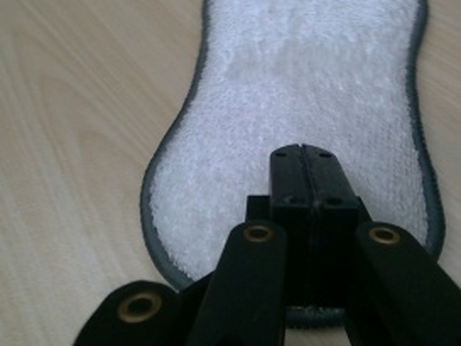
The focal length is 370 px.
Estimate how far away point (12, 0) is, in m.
0.20
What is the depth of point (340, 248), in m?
0.07
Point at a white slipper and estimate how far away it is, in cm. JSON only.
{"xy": [316, 7], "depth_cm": 16.7}
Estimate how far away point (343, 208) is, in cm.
7.4
